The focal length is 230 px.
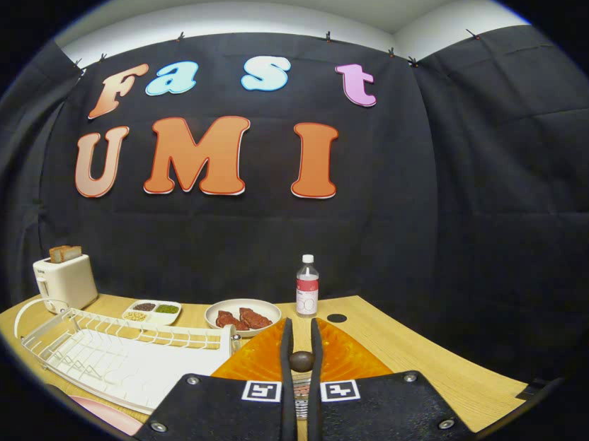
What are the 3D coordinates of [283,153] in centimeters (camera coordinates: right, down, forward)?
(-3.7, -25.4, 73.1)

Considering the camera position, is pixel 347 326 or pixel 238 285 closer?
pixel 347 326

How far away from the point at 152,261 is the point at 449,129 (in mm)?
1282

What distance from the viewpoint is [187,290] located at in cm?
66.2

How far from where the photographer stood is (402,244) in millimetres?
807

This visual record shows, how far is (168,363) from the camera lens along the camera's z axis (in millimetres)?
293

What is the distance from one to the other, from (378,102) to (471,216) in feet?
2.157

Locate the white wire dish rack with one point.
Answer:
[123, 356]

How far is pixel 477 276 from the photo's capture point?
2.164ft

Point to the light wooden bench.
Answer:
(449, 374)

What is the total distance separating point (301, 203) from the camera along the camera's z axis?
29.22 inches

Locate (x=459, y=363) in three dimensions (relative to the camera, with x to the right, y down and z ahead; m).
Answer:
(0.313, 0.312, 0.266)

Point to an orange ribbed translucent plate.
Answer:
[350, 356]

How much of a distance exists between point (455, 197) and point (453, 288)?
426 mm

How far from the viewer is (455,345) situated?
0.664 metres

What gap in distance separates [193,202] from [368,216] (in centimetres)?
59.0

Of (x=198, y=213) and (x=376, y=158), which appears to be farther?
(x=376, y=158)

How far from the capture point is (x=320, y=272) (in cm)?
75.4

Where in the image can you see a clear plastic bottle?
[306, 286]

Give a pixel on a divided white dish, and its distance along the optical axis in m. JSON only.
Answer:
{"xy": [152, 311], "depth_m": 0.487}

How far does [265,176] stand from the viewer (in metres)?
0.718

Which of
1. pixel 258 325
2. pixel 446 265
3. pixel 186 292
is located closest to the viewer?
pixel 258 325
